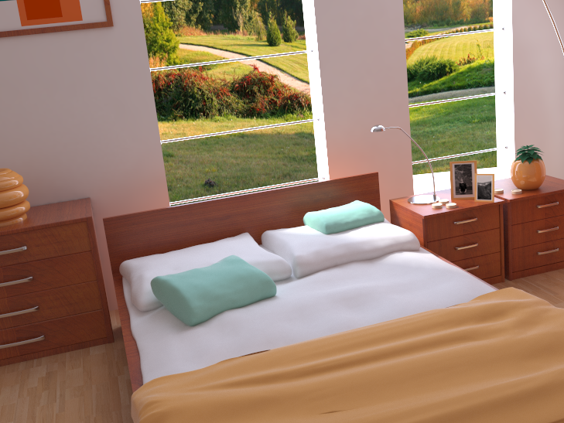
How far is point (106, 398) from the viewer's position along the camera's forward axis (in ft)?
9.01

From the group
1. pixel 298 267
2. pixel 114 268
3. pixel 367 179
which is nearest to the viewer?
pixel 298 267

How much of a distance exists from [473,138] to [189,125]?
2457mm

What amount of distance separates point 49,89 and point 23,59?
0.18 meters

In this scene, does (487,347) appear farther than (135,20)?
No

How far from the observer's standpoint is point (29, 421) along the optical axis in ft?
8.67

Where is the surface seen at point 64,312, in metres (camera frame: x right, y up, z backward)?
(-0.99, -0.46, -3.16)

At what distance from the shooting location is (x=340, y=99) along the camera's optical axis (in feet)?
12.2

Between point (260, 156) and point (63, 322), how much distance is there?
297cm

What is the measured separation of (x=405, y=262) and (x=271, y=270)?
22.7 inches

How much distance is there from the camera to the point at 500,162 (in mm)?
4287

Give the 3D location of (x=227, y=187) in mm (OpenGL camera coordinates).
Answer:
(-467, 205, -5837)

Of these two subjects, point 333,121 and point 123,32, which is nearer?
point 123,32

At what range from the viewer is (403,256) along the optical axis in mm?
3021

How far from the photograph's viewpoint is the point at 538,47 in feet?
13.2

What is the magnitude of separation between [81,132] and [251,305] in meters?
1.34

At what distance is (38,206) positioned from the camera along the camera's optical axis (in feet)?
11.2

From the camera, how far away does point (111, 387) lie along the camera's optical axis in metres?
2.83

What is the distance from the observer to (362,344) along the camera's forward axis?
2.23 metres

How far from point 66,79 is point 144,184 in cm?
64

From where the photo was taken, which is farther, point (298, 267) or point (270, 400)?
point (298, 267)

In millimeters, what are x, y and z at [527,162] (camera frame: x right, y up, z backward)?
(1227, 244, -3422)

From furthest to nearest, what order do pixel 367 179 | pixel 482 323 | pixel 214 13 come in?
pixel 214 13, pixel 367 179, pixel 482 323
